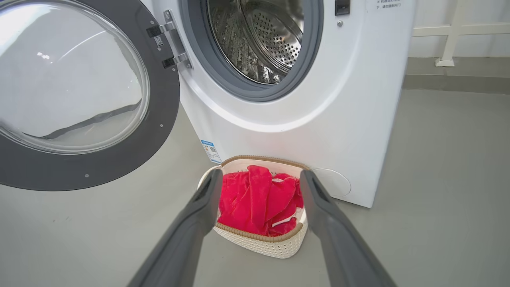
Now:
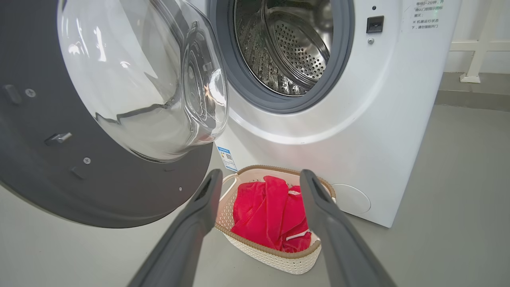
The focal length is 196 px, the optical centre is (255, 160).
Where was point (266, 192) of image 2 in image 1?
[250, 181]
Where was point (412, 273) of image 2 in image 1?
[392, 249]
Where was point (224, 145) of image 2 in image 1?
[207, 138]
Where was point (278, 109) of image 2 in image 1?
[257, 98]
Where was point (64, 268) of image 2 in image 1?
[51, 272]
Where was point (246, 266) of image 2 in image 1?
[234, 255]
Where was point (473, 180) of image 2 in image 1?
[448, 159]
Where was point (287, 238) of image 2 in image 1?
[272, 225]
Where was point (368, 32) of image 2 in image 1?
[336, 14]
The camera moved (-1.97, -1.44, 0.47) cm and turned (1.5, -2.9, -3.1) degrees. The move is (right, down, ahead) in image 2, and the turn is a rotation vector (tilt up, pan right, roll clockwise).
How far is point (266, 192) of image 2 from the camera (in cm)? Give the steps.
Match in image 1: (250, 181)
Lens distortion: small
Corrected for the turn = (250, 181) rotated by (-1.5, 2.9, 3.1) degrees = (259, 186)
Shift in x = 259 - 266 = -7 px, too small to triangulate
Depth ≈ 49.2 cm
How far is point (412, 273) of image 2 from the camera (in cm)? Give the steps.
Match in image 1: (392, 249)
Lens distortion: too large to triangulate
Depth ≈ 41.7 cm
